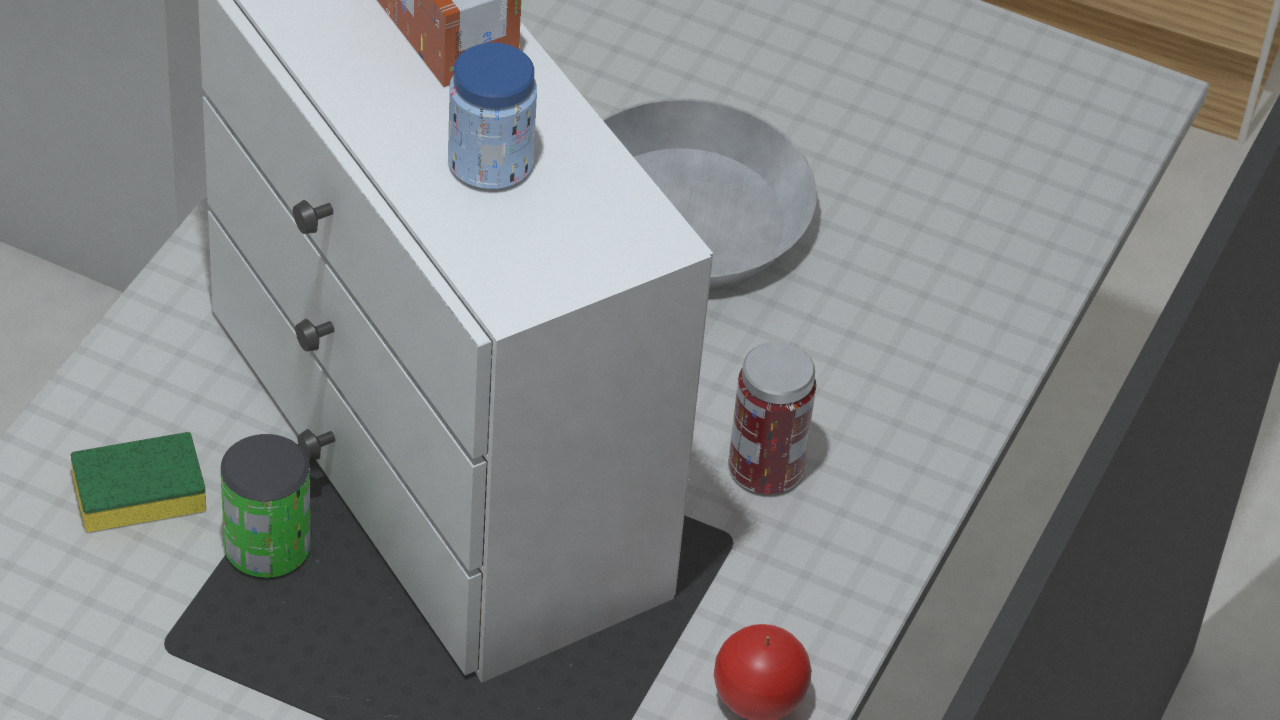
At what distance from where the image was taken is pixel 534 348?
254.8 cm

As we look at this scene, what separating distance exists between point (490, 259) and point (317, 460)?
18.04 inches

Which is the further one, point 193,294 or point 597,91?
point 597,91

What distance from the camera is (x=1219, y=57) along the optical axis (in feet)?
15.370

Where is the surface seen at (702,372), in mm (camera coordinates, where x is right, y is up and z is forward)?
(57, -11, 3082)

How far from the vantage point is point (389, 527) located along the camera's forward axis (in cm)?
285.7

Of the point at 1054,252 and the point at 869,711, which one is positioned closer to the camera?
the point at 1054,252

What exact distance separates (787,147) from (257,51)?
2.223ft

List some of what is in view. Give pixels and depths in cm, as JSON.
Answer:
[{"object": "jar", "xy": [772, 418], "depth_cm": 290.7}]

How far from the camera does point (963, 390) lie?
308.7 centimetres

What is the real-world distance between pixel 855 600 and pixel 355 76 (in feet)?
2.082

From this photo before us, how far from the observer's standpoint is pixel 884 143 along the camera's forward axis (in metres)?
3.301

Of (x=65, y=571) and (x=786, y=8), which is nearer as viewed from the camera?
(x=65, y=571)

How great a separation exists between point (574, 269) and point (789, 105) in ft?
2.636

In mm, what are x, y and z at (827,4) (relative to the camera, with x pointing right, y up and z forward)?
(190, 361, 3434)

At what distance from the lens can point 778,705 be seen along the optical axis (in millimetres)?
2777

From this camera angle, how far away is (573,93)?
2.704m

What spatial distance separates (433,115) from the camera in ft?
8.783
